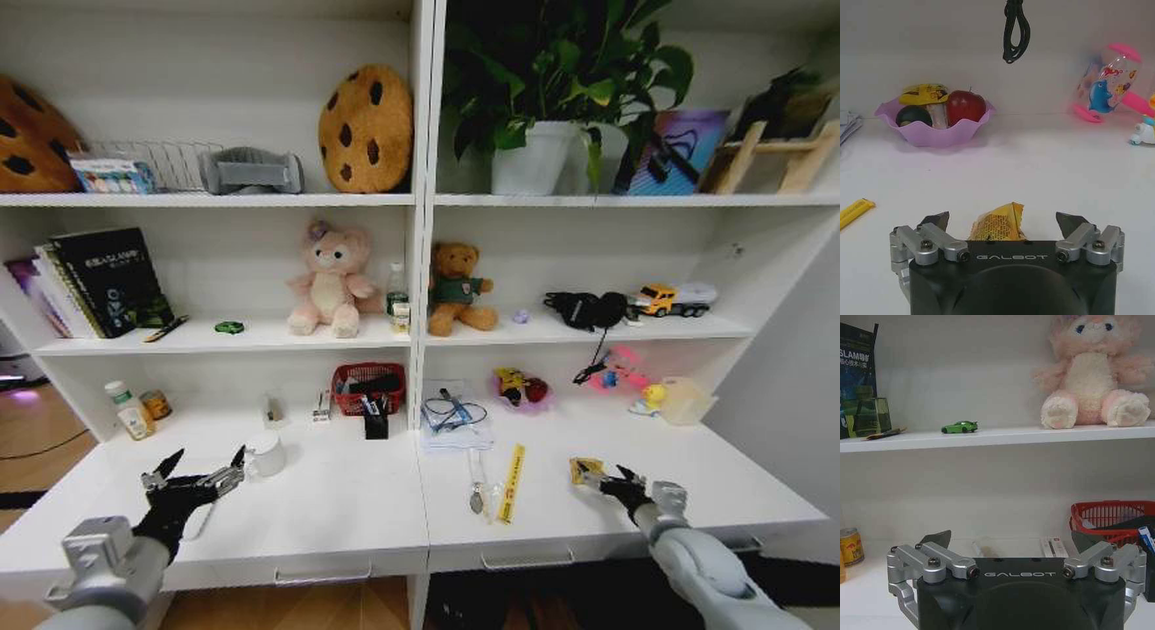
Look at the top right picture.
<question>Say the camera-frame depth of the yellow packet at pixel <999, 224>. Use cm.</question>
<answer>21.6</answer>
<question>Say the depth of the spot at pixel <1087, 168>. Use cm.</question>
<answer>41.6</answer>
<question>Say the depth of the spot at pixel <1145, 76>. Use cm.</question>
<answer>66.7</answer>
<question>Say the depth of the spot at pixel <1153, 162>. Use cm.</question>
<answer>44.7</answer>
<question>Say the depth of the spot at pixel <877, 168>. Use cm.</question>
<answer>38.1</answer>
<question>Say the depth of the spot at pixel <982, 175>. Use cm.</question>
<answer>38.1</answer>
